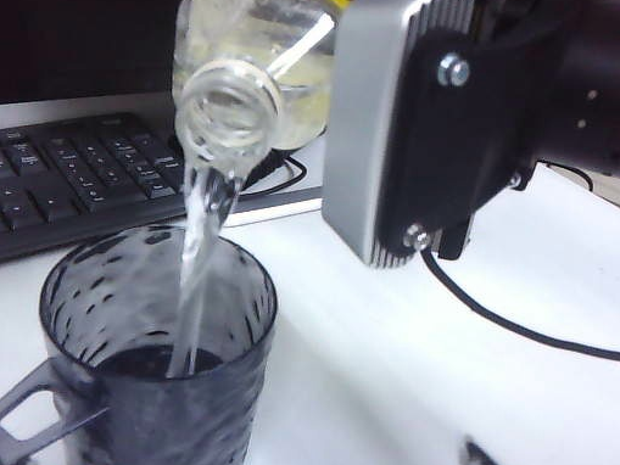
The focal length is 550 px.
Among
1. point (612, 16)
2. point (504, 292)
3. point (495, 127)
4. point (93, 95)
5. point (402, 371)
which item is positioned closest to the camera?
point (495, 127)

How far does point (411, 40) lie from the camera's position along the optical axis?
0.121 m

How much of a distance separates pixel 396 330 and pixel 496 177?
0.581ft

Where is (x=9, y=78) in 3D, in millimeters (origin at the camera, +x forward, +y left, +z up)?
(306, 166, 85)

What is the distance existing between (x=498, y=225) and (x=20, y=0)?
14.13 inches

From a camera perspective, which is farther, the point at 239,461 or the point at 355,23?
the point at 239,461

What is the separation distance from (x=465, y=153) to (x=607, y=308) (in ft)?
0.978

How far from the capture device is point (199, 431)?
0.572ft

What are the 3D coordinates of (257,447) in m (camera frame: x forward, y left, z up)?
(0.248, 0.024, -0.097)

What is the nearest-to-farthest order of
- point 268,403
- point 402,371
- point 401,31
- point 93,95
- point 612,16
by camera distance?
point 401,31 → point 612,16 → point 268,403 → point 402,371 → point 93,95

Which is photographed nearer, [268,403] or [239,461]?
[239,461]

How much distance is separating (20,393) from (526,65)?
6.52 inches

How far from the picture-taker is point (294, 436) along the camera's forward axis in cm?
25.6

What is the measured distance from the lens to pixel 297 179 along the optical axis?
1.441 ft

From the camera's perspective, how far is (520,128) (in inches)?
6.61

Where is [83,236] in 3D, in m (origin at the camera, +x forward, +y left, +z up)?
(0.326, 0.134, -0.003)

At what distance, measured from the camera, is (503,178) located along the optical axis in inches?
6.92

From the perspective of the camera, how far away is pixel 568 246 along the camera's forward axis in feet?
1.436

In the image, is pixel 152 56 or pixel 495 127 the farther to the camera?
pixel 152 56

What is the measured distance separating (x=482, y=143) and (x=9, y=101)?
0.279m

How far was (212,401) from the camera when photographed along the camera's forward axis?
0.167 m

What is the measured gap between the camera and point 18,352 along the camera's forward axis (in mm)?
268

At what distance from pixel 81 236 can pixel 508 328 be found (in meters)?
0.265
